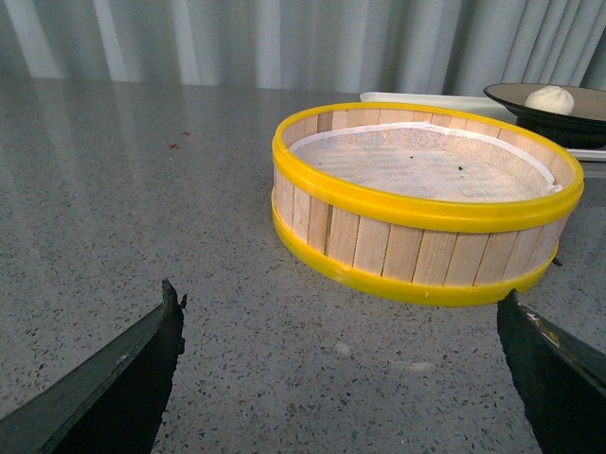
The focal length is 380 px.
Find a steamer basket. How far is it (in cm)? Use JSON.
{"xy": [401, 248], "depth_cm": 20.5}
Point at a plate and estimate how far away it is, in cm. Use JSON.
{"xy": [579, 130], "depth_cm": 39.7}
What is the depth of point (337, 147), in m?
0.360
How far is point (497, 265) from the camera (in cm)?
21.0
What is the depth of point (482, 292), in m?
0.218
